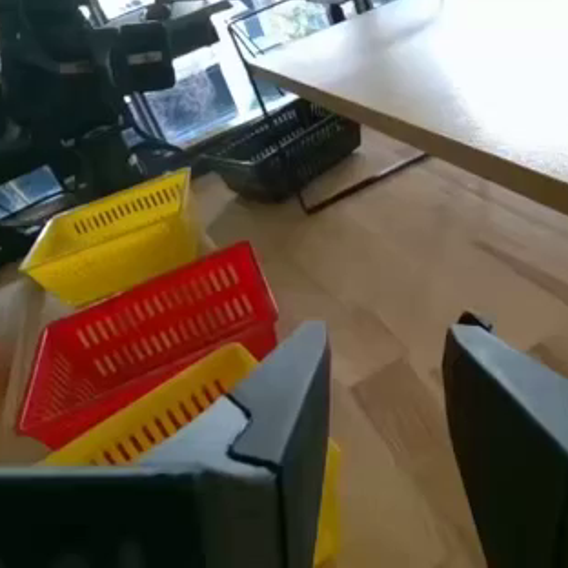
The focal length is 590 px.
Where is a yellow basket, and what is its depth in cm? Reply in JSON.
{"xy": [122, 239], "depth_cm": 50.7}
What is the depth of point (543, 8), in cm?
35.5
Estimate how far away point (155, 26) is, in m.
0.554
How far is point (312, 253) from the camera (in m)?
0.491
